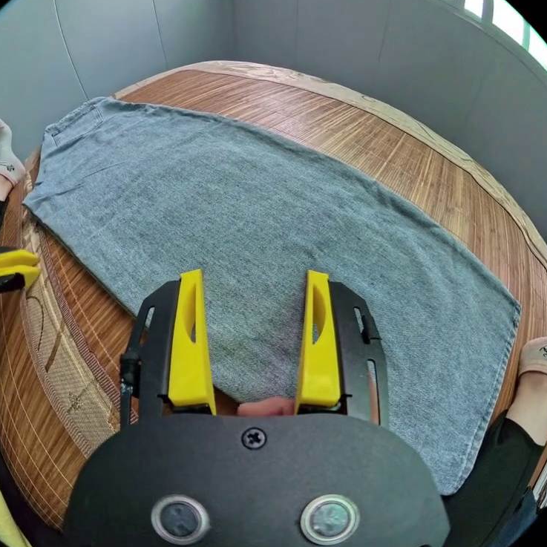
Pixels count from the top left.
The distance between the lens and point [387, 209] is 7.5 inches.
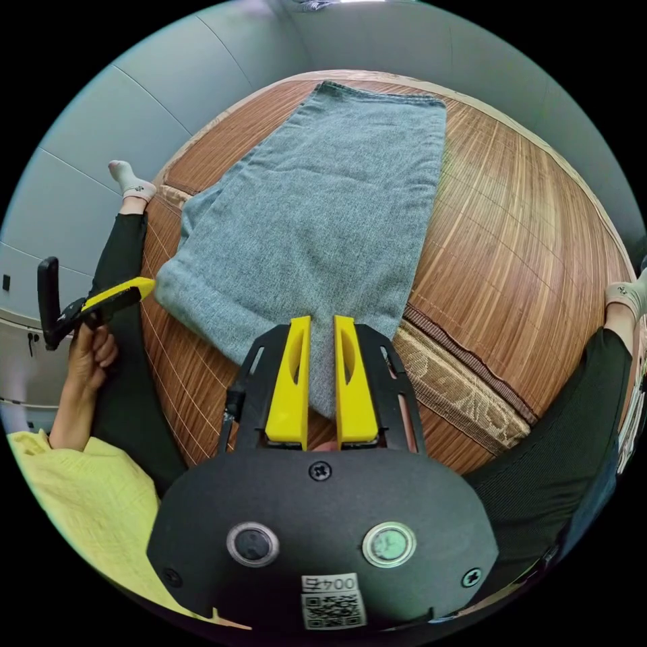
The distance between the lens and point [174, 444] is 7.9 inches.
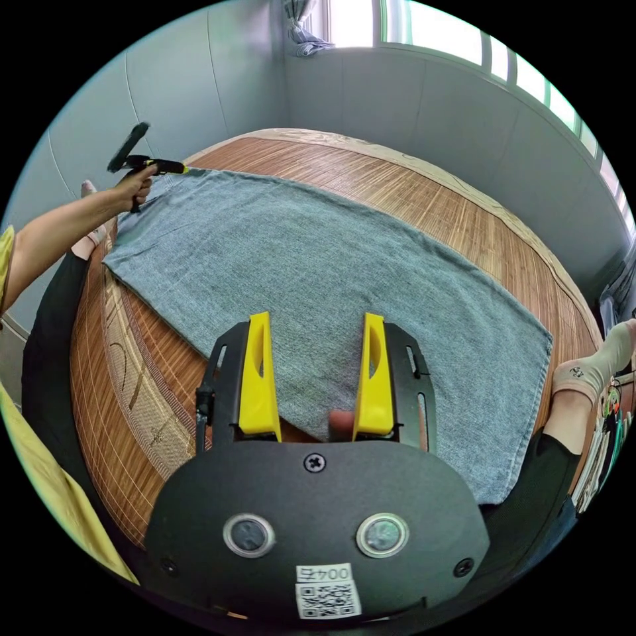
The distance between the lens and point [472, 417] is 4.4 inches.
